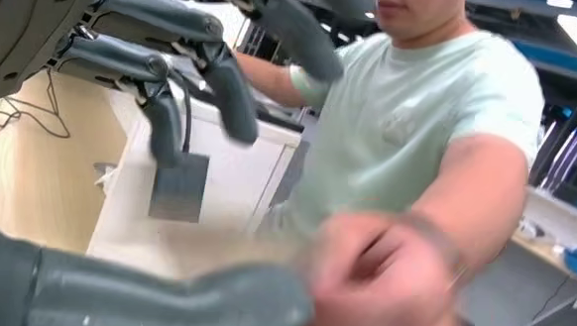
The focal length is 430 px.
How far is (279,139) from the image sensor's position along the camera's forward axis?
1.713 ft

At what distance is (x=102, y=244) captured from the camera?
459 millimetres

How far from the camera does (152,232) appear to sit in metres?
0.487

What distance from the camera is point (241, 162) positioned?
0.503m
